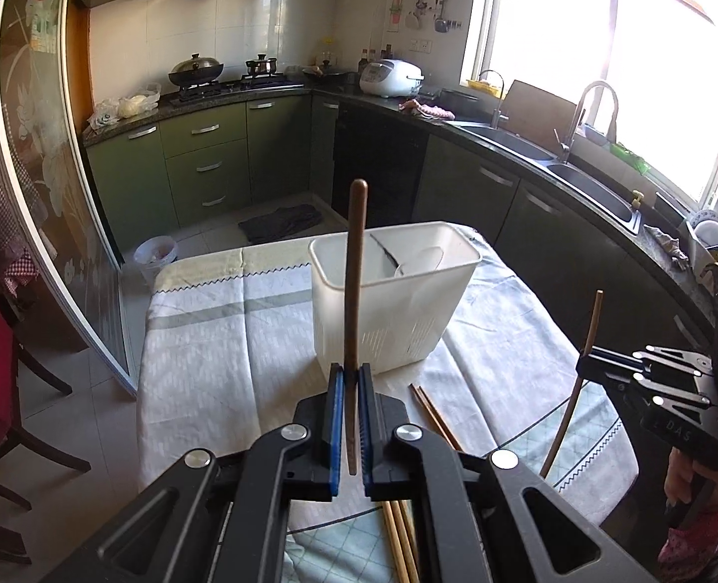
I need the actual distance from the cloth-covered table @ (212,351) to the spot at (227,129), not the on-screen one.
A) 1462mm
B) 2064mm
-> A
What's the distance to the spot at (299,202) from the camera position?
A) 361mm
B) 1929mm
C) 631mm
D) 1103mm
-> B
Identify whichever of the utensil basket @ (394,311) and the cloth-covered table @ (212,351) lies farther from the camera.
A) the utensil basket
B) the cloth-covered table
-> B
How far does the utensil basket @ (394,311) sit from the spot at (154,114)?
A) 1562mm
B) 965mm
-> A
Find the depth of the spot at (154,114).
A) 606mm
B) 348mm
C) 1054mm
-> C
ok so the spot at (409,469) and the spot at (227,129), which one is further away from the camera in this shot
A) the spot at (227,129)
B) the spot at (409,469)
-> A
